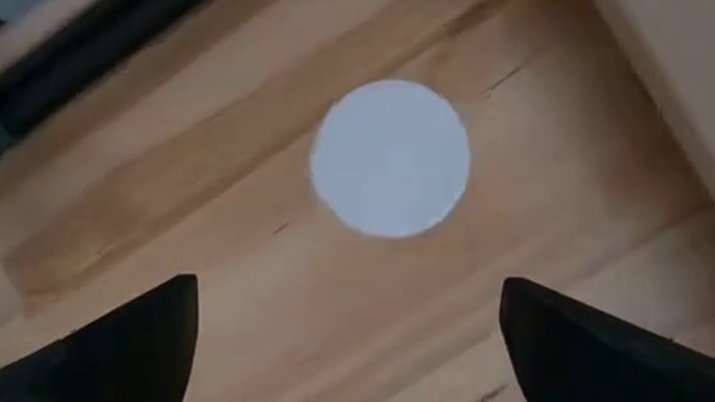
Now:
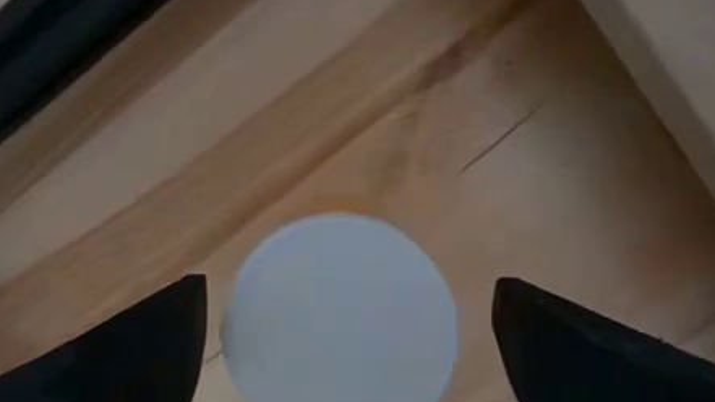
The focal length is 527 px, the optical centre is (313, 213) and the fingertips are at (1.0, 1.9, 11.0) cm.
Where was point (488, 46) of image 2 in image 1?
[504, 5]
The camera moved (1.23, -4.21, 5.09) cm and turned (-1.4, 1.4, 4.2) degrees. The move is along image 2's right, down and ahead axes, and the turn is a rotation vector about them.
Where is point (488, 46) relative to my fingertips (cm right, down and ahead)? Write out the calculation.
Same point in image 1: (504, 5)
Lens distortion: small
Without the rotation = (504, 5) rotated by (1.4, -1.4, -4.2) degrees = (475, -21)
Disparity in y = -21 - 46 = -67 px
Pixels from centre = -21 - 213 = -234 px
Depth = (focal length * move down - pixels from centre * move ahead) / disparity = (527 * (-4.21) - (-234) * 5.09) / (-67) = (-2218.67 - (-1191.06)) / (-67) = -1027.61 / (-67) = 15.3 cm
Right of the camera = (x - centre x) * depth / focal length = (488 - 313) * 15.3 / 527 = 5.1 cm
Down from the camera = (y - centre y) * depth / focal length = (46 - 213) * 15.3 / 527 = -4.8 cm
Offset = (right, down, depth) - fingertips = (5.1, -4.8, 15.3) - (1.0, 1.9, 11.0) = (4.1, -6.7, 4.3) cm
If I closed now, would that point be between the fingertips? no
